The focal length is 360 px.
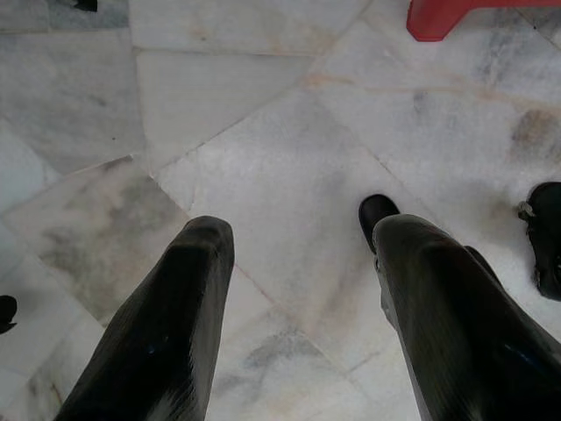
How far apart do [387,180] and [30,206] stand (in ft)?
2.396

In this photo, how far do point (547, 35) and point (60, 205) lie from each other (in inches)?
37.67

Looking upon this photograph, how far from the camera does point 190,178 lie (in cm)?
68.4

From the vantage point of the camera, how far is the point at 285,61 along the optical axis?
25.35 inches

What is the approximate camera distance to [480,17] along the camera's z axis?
0.605 metres

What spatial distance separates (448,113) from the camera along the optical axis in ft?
2.048

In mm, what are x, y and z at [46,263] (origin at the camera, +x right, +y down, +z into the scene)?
(-505, 110, 752)

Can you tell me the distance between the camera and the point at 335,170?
653mm

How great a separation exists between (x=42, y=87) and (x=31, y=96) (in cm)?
3.1

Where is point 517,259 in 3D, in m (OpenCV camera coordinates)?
(0.415, 0.084, 0.632)

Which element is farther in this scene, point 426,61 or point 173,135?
point 173,135

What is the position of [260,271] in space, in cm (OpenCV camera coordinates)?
(-4.6, 11.5, 68.6)

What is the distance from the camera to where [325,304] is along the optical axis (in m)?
0.676

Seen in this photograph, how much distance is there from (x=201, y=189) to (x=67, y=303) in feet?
1.285

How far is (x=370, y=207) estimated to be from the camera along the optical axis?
635 mm

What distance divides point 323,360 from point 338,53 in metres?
0.572

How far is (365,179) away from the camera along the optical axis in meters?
0.649

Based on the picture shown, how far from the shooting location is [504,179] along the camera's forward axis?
624 millimetres

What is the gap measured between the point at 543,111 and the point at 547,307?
1.127ft
